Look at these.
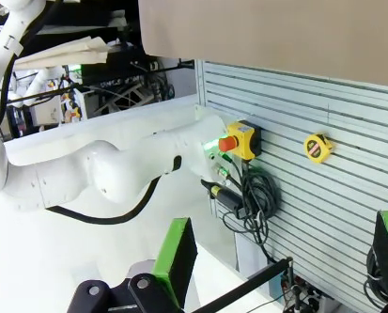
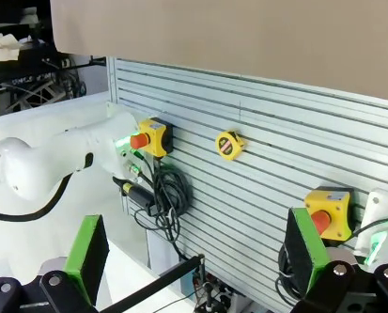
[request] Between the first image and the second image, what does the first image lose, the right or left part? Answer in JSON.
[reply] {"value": "right"}
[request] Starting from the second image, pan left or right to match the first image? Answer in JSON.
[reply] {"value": "left"}
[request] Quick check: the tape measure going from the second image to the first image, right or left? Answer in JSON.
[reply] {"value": "right"}
